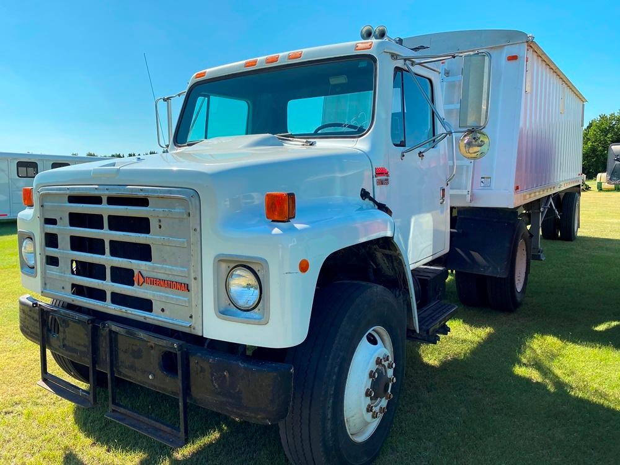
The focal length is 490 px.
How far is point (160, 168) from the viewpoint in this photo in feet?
8.04

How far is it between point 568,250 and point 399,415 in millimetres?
8268

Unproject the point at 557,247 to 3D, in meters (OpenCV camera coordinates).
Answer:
(5.44, 0.32, 10.70)

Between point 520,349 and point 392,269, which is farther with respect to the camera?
point 520,349

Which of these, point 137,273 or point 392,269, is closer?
point 137,273

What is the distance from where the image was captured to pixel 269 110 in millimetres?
3668

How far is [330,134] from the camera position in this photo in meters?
3.36

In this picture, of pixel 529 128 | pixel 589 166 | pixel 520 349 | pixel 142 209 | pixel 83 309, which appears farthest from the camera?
pixel 589 166

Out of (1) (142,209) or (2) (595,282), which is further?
(2) (595,282)

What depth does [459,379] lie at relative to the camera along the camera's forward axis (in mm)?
4043

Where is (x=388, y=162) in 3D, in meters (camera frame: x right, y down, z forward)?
(0.55, -0.49, 3.38)

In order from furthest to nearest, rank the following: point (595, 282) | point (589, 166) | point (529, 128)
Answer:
1. point (589, 166)
2. point (595, 282)
3. point (529, 128)

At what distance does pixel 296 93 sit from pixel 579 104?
8.87m

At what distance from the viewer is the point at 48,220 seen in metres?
2.94

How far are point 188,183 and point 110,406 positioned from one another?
1.36m

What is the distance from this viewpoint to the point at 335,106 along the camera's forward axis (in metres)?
3.43

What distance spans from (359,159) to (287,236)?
1125mm

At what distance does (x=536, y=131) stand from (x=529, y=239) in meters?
1.40

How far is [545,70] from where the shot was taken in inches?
256

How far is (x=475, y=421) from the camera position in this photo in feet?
11.1

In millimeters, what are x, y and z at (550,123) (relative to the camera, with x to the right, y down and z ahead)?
(3567, -1625, 7219)

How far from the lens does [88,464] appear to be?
293 cm

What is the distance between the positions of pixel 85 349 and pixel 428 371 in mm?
2769
